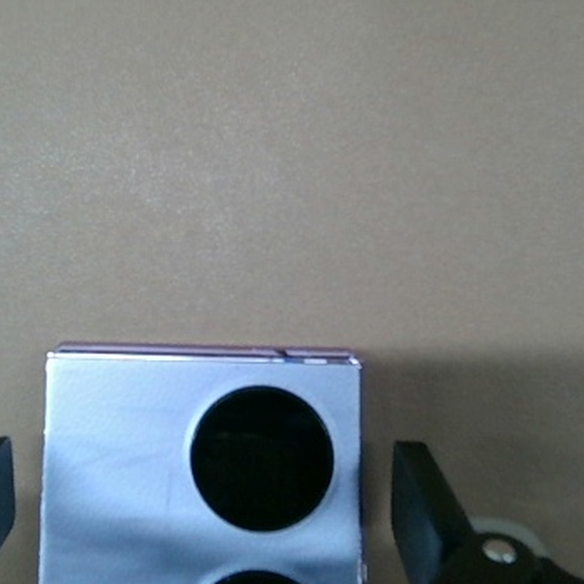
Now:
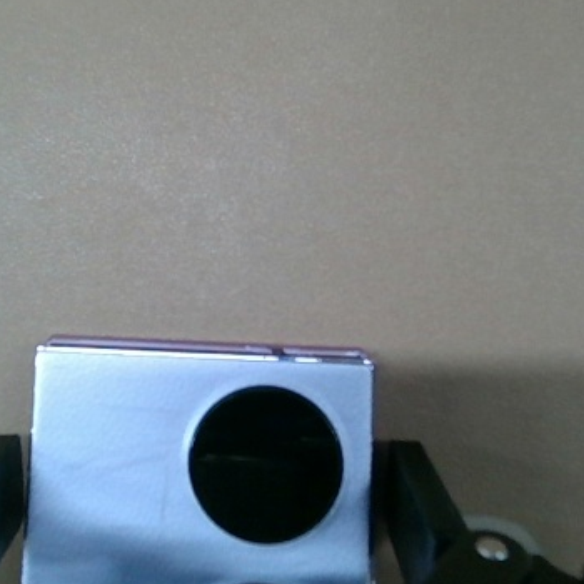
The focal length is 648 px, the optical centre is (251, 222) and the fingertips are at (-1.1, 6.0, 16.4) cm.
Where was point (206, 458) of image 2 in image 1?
[206, 453]
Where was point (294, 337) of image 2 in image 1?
[288, 339]
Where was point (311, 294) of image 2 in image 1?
[302, 298]
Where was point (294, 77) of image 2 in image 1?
[283, 92]
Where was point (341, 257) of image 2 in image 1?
[330, 263]
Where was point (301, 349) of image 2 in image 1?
[294, 350]
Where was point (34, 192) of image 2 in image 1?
[40, 207]
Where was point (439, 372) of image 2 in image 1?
[424, 369]
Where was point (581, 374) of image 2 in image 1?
[559, 368]
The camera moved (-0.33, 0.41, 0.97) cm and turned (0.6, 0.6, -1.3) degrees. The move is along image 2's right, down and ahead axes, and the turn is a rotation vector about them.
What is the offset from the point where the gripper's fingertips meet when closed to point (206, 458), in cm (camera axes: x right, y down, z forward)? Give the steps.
In image 1: (206, 453)
Lens distortion: small
Corrected for the turn = (206, 453) rotated by (-0.6, -0.6, 1.3) degrees = (194, 460)
Parallax in x = 194 - 206 = -12 px
Pixels from centre = 194 - 251 = -57 px
Depth = (focal length * move right - pixels from centre * move ahead) / parallax = (648 * (-0.33) - (-57) * 0.97) / (-12) = (-213.84 - (-55.29)) / (-12) = -158.55 / (-12) = 13.2 cm
Right of the camera = (x - centre x) * depth / focal length = (206 - 251) * 13.2 / 648 = -0.9 cm
Down from the camera = (y - centre y) * depth / focal length = (458 - 222) * 13.2 / 648 = 4.8 cm
Offset = (right, down, depth) - fingertips = (-0.9, 4.8, 13.2) - (-1.1, 6.0, 16.4) = (0.2, -1.2, -3.2) cm
Between the fingers? maybe
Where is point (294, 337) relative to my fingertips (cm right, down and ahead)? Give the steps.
In image 1: (288, 339)
Lens distortion: small
Corrected for the turn = (288, 339) rotated by (-0.6, -0.6, 1.3) degrees = (279, 347)
Parallax in x = 279 - 294 = -15 px
Pixels from centre = 279 - 251 = 28 px
Depth = (focal length * move right - pixels from centre * move ahead) / parallax = (648 * (-0.33) - 28 * 0.97) / (-15) = (-213.84 - 27.16) / (-15) = -241 / (-15) = 16.1 cm
Right of the camera = (x - centre x) * depth / focal length = (294 - 251) * 16.1 / 648 = 1.1 cm
Down from the camera = (y - centre y) * depth / focal length = (337 - 222) * 16.1 / 648 = 2.9 cm
Offset = (right, down, depth) - fingertips = (1.1, 2.9, 16.1) - (-1.1, 6.0, 16.4) = (2.2, -3.1, -0.3) cm
Between the fingers? no
